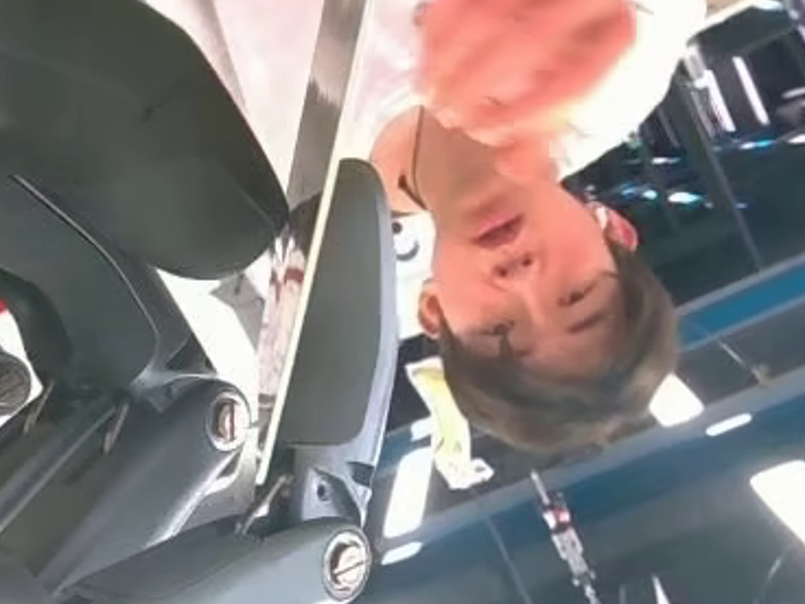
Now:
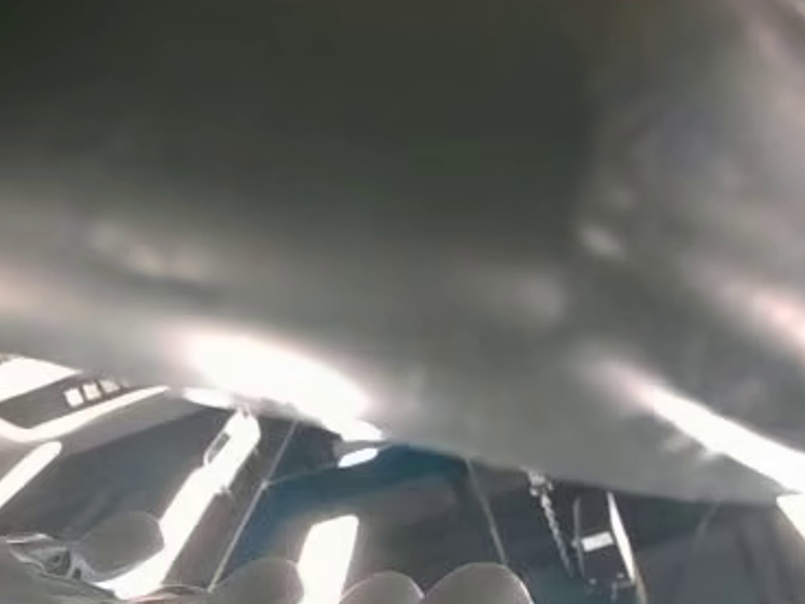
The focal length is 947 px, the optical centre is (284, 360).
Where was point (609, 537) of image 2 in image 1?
out of view
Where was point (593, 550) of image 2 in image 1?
out of view
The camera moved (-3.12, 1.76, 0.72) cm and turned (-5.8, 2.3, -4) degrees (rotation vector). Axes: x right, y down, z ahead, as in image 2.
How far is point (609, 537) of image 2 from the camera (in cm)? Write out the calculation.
Same point in image 1: out of view, so can't triangulate
Estimated depth ≈ 205.7 cm
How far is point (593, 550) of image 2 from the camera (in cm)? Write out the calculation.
Same point in image 1: out of view, so can't triangulate
Estimated depth ≈ 206.3 cm
